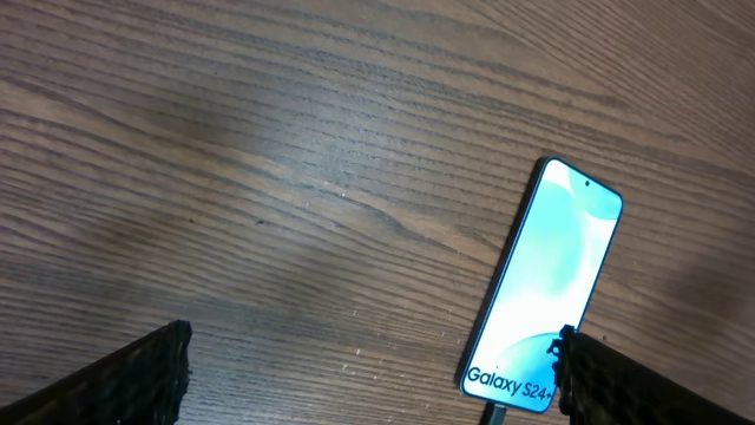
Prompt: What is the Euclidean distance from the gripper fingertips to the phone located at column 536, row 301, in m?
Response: Distance is 0.181 meters.

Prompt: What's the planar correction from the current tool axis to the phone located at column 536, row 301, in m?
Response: It's 0.101 meters right and 0.085 meters down in the gripper's frame.

